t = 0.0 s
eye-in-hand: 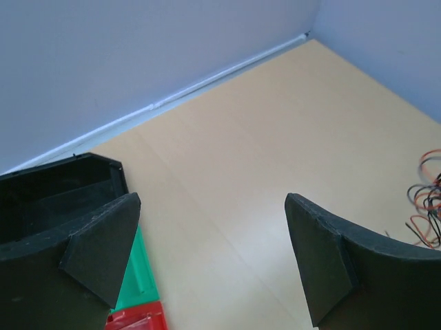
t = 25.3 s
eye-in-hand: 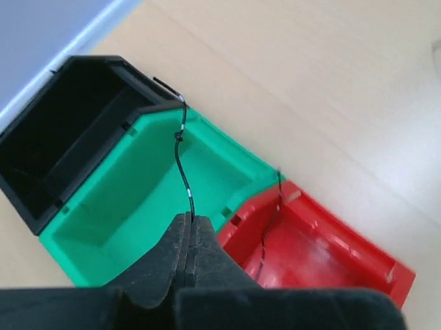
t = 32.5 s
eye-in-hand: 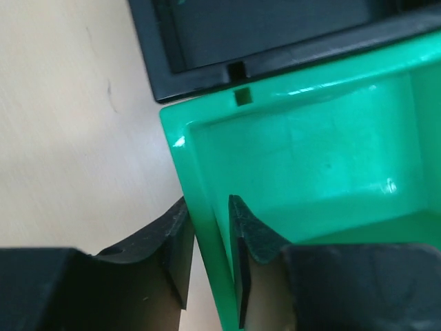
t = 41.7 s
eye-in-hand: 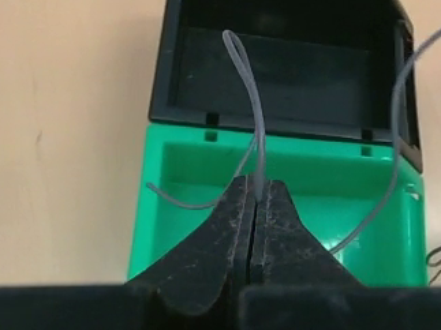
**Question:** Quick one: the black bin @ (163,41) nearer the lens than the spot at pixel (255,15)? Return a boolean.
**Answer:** True

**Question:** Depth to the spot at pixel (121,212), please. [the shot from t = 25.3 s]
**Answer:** 355 mm

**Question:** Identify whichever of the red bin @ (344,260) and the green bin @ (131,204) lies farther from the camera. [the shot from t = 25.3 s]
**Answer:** The green bin

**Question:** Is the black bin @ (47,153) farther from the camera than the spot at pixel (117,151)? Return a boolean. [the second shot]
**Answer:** True

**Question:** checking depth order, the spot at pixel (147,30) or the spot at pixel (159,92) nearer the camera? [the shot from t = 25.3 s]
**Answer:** The spot at pixel (159,92)

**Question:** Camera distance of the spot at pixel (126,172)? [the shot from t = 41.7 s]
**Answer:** 366 mm

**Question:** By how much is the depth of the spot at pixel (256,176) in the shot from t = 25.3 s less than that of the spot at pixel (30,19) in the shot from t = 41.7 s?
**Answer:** 102 mm

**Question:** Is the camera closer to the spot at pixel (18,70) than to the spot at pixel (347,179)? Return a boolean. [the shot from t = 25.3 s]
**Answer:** False

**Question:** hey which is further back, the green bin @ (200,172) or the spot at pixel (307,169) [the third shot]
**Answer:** The spot at pixel (307,169)

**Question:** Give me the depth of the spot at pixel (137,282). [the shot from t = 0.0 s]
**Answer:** 367 mm

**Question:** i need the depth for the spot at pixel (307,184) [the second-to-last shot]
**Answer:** 189 mm

